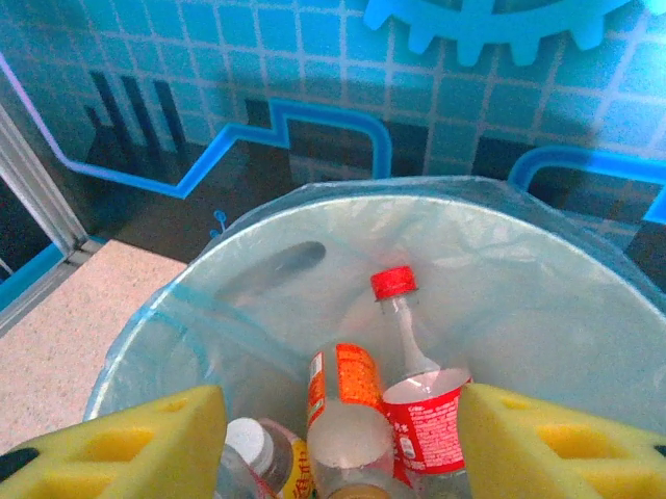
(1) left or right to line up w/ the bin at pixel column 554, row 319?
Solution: Right
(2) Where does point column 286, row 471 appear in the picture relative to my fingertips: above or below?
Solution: Below
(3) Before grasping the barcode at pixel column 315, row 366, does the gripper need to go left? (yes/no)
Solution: Yes
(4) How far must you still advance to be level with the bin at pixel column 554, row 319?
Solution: 4.9 inches
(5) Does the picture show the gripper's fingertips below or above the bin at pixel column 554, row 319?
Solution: Below
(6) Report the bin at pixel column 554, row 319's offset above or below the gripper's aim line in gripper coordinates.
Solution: 2.6 inches down
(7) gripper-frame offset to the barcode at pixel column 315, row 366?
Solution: 0.6 inches left, then 5.4 inches down, then 6.5 inches forward
